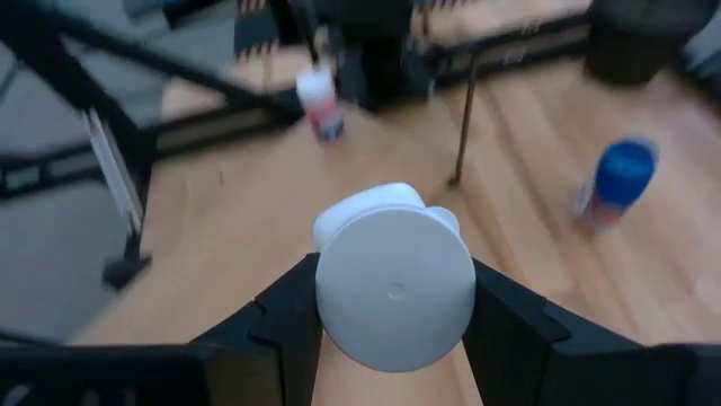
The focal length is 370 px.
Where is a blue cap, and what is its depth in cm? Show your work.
Location: (626, 164)
Edges: (616, 205), (634, 138)
Span in pixels = sqrt((634 - 616)^2 + (205 - 138)^2) = 69 px
True span: about 6.2 cm
Distance = focal length * true span / span in pixels = 370 * 6.2 / 69 = 33.2 cm
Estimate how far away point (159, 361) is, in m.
0.035
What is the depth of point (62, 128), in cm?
194.3
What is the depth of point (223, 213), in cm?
40.8
